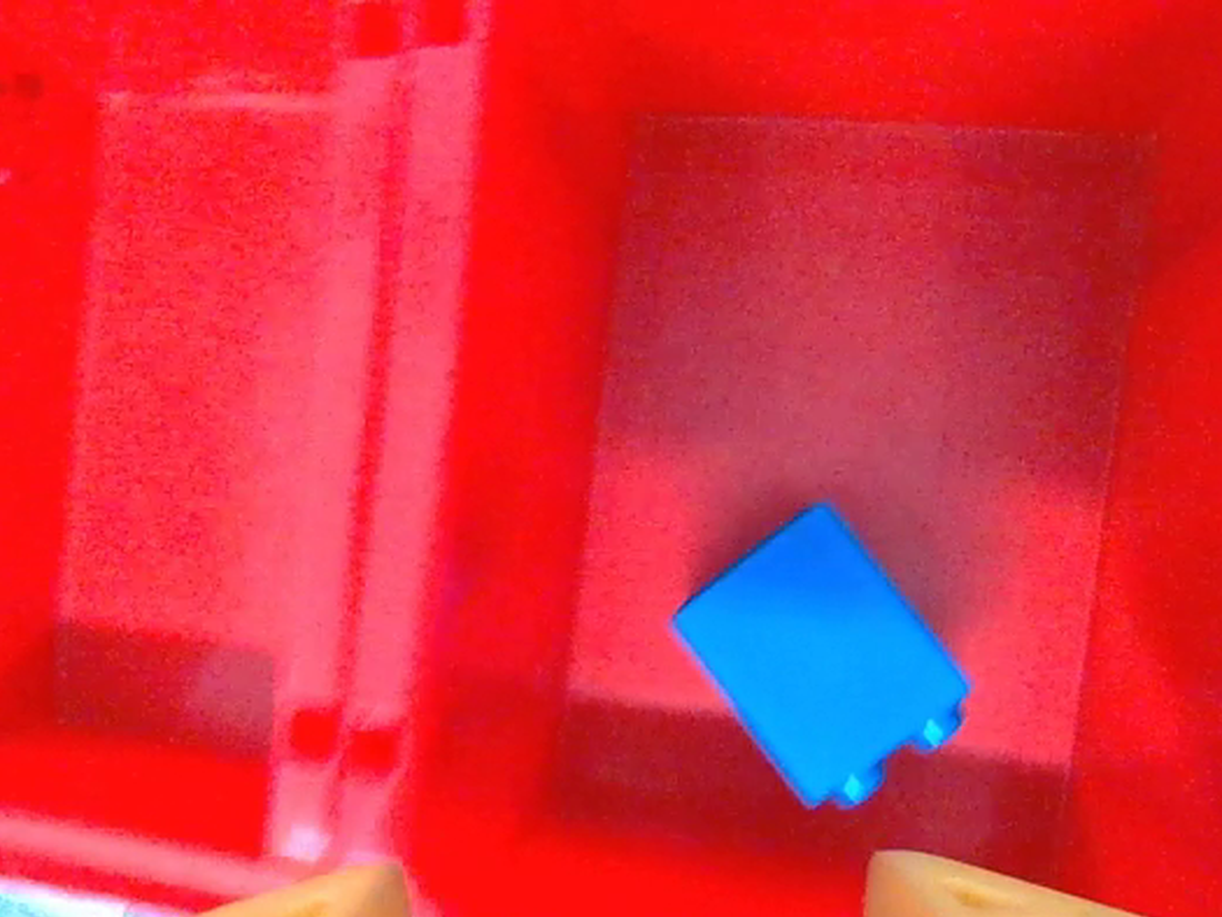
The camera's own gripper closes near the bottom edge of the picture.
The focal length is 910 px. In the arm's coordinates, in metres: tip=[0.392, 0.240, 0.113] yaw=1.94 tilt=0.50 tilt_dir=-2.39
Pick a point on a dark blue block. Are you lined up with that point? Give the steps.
Dark blue block: pixel (836, 676)
Spot straight below the gripper: (726, 743)
Gap right in the picture ≈ 0.022 m
Gap up in the picture ≈ 0.017 m
Picture right, in the arm's axes = (cos(yaw), sin(yaw)) = (cos(1.94), sin(1.94)) = (-0.361, 0.933)
Picture up, in the arm's axes = (-sin(yaw), cos(yaw)) = (-0.933, -0.361)
Move = gap right × picture right + gap up × picture up = 0.022 × (-0.361, 0.933) + 0.017 × (-0.933, -0.361) = (-0.024, 0.014) m
New position = tip + move = (0.392, 0.240) + (-0.024, 0.014) = (0.368, 0.254) m
Distance to move = √((-0.024)² + 0.014²) = 0.028 m
Lined up (within 0.02 m)? 0.028 ≥ 0.02, so no
